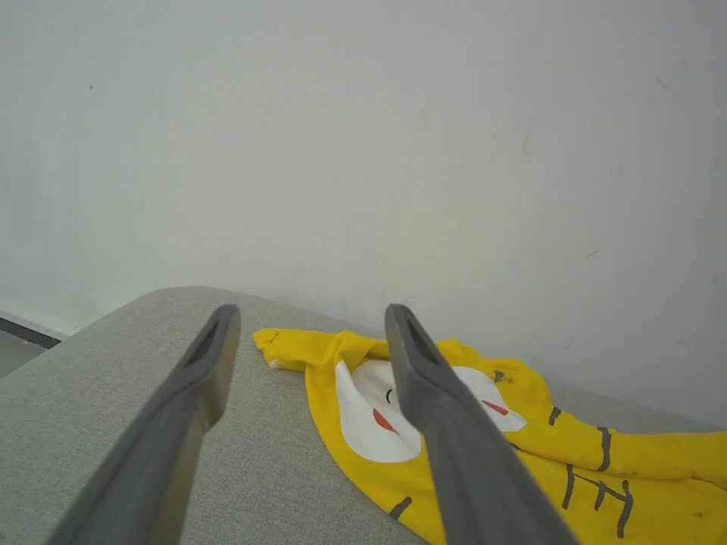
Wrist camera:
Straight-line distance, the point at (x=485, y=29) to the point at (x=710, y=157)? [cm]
About 28.9 cm.
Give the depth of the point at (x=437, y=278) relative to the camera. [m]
About 0.554 m.
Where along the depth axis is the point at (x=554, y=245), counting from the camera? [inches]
About 19.9 in.
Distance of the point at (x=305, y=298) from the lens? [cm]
About 61.1 cm.
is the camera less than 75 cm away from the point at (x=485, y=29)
Yes.
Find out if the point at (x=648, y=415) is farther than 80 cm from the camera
No.
